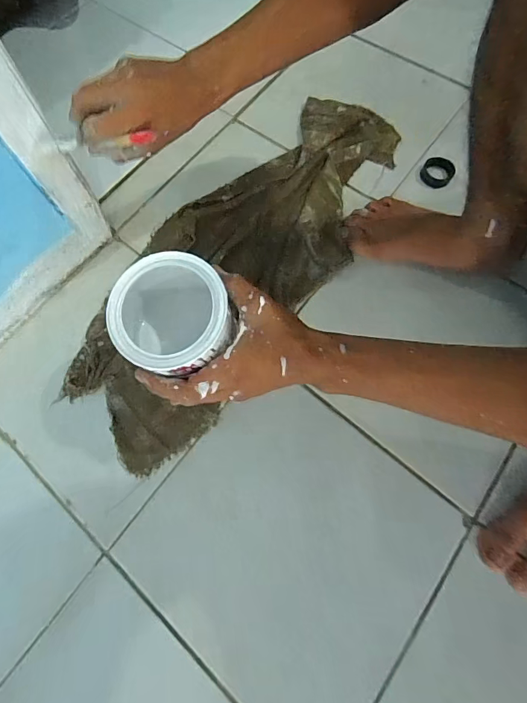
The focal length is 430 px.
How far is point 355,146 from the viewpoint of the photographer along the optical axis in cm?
66.5

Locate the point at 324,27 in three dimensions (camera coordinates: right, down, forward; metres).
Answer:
(0.061, -0.320, 0.367)

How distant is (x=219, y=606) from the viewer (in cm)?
54.7

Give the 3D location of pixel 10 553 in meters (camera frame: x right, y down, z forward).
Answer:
(-0.303, 0.226, 0.541)

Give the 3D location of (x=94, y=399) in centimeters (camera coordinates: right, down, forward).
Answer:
(-23.0, 5.4, 58.2)

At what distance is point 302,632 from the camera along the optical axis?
54.8cm

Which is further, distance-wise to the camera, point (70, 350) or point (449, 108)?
point (449, 108)

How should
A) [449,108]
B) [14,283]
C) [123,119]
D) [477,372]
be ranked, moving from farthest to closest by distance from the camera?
[449,108] → [14,283] → [477,372] → [123,119]

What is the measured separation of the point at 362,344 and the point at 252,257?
26.6 cm

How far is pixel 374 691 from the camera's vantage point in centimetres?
53.4

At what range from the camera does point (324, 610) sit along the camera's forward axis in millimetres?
560

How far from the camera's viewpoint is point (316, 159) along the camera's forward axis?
651mm

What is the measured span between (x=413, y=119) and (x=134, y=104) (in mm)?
574

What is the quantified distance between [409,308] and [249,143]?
1.222 ft

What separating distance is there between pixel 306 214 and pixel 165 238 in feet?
0.720

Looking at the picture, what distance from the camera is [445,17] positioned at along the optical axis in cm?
68.5

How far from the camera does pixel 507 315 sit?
2.115ft

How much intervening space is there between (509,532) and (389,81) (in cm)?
68.5

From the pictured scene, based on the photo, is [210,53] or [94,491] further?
[94,491]

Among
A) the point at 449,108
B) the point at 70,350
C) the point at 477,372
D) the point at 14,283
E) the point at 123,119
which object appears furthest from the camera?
the point at 449,108

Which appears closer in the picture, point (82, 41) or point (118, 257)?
point (118, 257)

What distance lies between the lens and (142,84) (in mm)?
343

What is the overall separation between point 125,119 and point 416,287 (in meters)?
0.469
